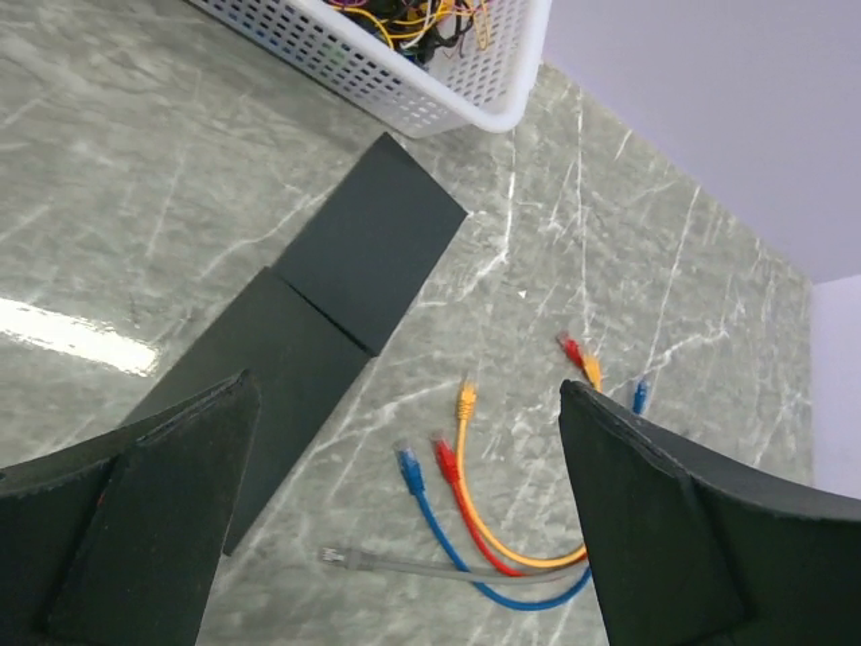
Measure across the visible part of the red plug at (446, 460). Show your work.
Physical size ≈ 3.9 cm
Opposite edges: (441, 437), (452, 484)
Size in pixels = √((452 - 441)² + (484 - 437)²) = 48 px
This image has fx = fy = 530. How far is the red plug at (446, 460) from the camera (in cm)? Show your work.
Depth = focal length × physical size / size in pixels = 530 × 3.9 / 48 = 43.1 cm
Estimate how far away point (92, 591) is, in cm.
7.7
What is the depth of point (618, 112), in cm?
65.0
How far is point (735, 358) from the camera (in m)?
0.710
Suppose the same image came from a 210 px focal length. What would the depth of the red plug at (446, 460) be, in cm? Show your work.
Depth = focal length × physical size / size in pixels = 210 × 3.9 / 48 = 17.1 cm
